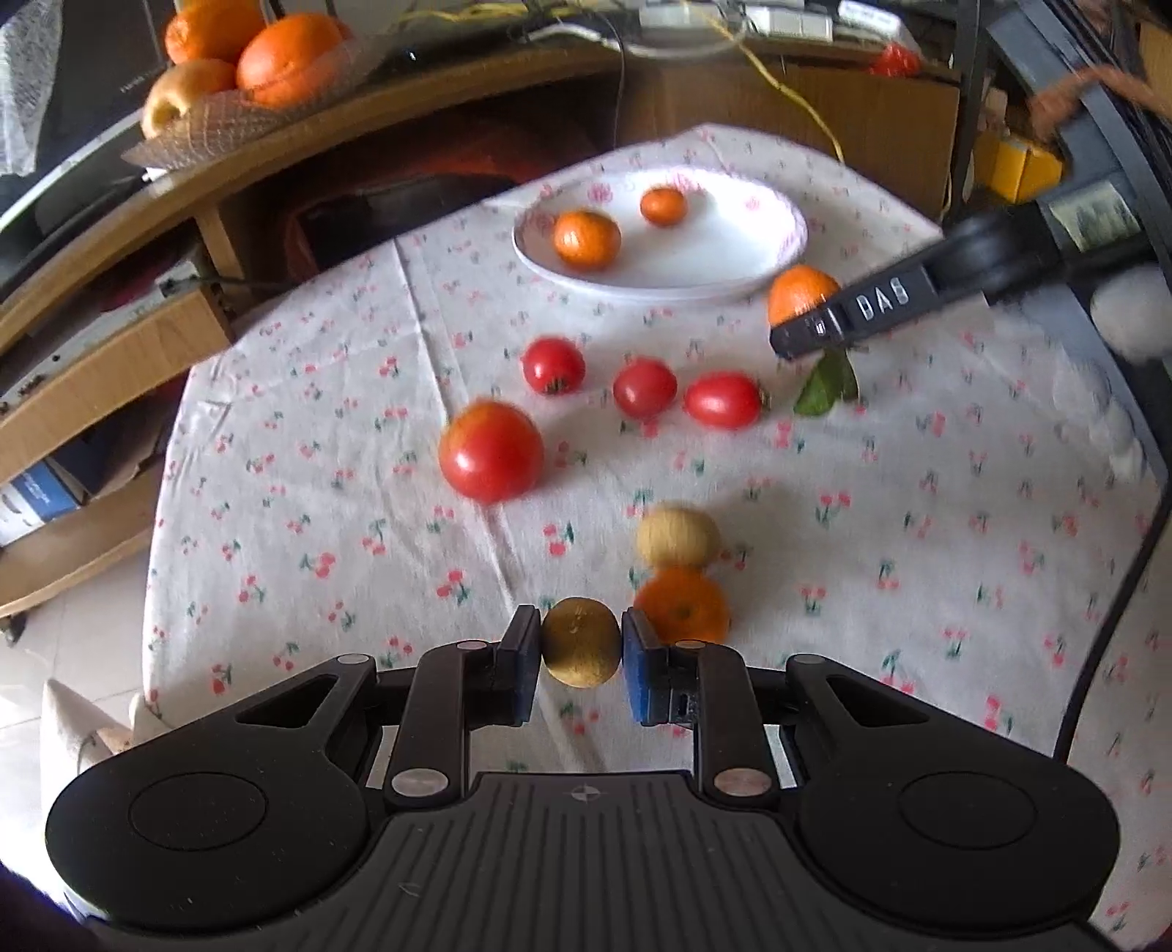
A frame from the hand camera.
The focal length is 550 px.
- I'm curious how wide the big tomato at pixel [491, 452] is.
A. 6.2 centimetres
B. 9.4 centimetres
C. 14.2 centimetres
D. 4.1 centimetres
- D.
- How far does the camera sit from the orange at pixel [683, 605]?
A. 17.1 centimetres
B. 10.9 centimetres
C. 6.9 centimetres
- A.
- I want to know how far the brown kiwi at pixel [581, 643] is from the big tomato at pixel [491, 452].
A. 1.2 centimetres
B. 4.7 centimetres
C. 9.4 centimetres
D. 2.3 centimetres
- C.
